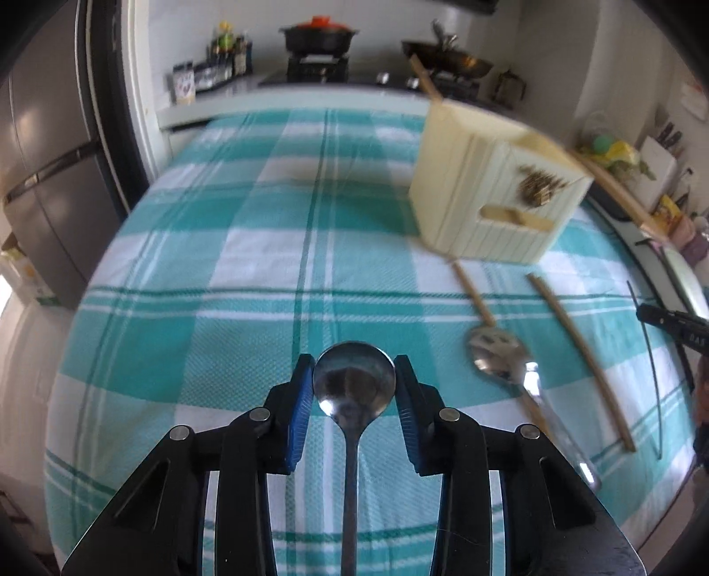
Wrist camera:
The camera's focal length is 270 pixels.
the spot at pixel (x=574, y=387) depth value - 17 cm
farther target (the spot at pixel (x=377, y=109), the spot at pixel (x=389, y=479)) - the spot at pixel (x=377, y=109)
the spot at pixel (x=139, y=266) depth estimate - 21 cm
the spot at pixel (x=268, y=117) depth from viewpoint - 48 cm
